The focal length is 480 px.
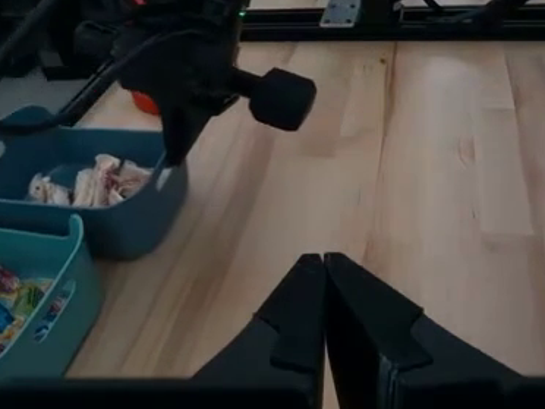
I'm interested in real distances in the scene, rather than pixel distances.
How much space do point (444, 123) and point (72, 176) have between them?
15.95 inches

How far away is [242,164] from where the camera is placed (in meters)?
0.50

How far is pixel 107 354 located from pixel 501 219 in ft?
1.12

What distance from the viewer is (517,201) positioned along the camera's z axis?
0.42 meters

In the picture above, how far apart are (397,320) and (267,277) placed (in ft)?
1.07

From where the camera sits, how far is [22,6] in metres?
2.38

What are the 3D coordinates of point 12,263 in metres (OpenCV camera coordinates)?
(-0.227, 0.051, 0.412)

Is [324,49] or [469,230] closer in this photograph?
[469,230]

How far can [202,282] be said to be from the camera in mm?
398

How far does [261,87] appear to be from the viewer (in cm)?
33.2

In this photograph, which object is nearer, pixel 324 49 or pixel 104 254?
pixel 104 254

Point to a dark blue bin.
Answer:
(65, 197)

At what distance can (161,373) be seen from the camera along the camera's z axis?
13.55 inches

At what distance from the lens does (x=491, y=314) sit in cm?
34.4

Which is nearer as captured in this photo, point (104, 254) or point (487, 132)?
point (104, 254)

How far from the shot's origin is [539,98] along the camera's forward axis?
0.52 metres

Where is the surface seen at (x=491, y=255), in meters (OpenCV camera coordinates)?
(0.176, 0.041, 0.382)

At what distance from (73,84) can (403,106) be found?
2391 millimetres
